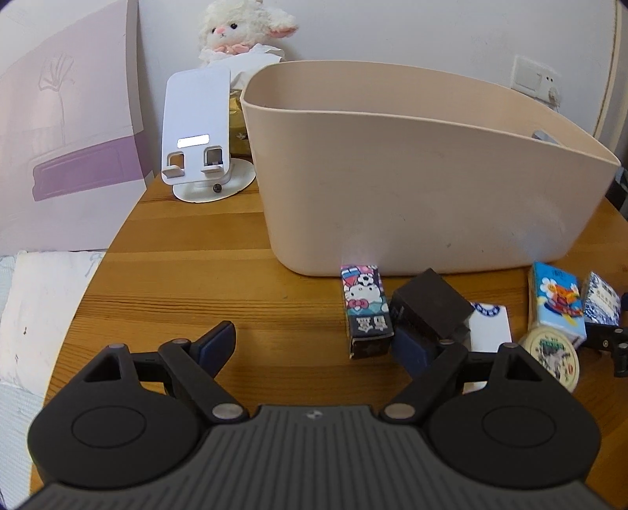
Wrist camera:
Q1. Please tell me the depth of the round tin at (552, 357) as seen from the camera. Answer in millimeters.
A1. 128 millimeters

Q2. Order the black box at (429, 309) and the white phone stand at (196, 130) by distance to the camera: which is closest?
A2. the black box

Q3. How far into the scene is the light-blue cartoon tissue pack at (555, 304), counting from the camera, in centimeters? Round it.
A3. 15 centimeters

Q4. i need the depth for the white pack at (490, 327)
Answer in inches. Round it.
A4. 6 inches

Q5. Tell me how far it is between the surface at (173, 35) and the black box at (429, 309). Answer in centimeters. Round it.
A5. 61 centimeters

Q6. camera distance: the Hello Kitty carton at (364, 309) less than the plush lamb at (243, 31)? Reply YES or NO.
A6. YES

